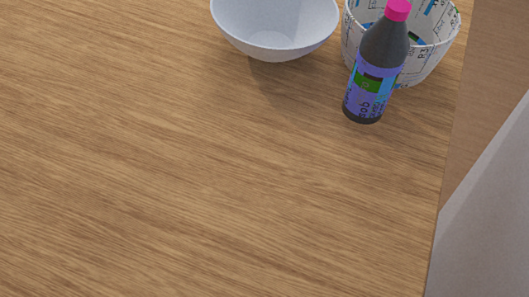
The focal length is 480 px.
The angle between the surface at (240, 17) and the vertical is 44°.
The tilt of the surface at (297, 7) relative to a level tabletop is 50°.
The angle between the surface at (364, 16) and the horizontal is 78°.
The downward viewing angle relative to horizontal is 52°.
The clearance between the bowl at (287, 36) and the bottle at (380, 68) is 0.058 metres.
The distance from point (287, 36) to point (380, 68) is 0.234 metres.
